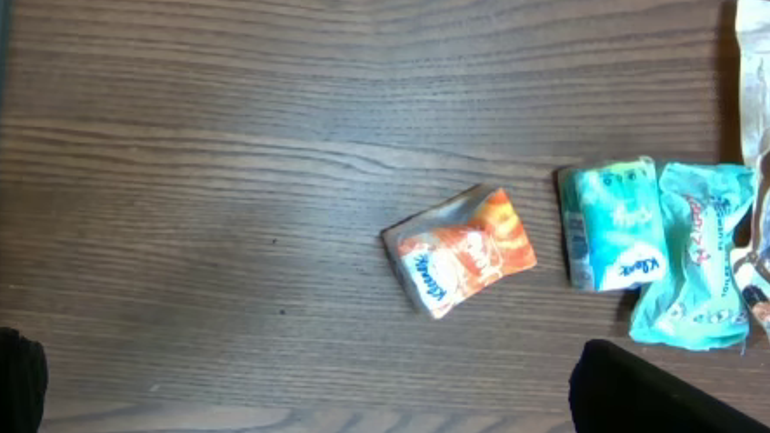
Tell me how far into the scene the small orange packet sits, measured from the camera.
=> It's 12.5 inches away.
how wide the small orange packet is?
=> I'd estimate 3.0 inches.
